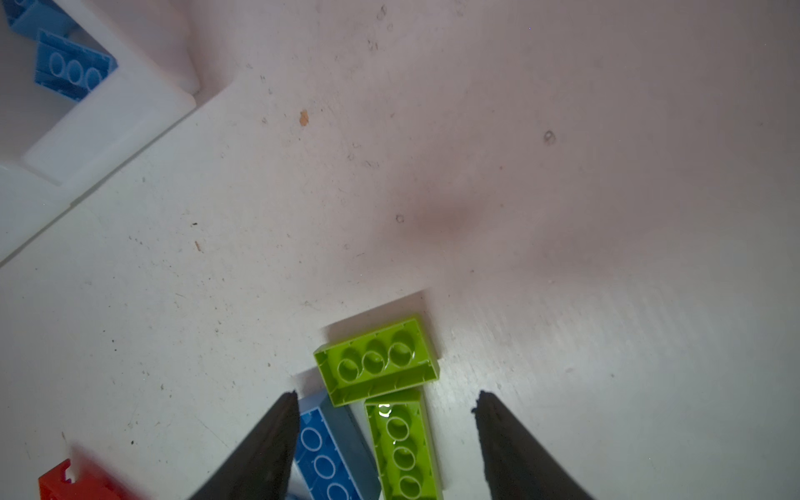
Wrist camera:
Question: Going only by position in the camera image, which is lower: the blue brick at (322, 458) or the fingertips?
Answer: the blue brick at (322, 458)

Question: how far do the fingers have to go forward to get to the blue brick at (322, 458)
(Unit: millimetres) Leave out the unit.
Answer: 30

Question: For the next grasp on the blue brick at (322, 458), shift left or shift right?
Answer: left

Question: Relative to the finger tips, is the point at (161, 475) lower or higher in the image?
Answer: lower

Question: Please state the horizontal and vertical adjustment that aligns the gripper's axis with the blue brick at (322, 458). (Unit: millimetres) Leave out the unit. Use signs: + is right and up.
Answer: -33, -83

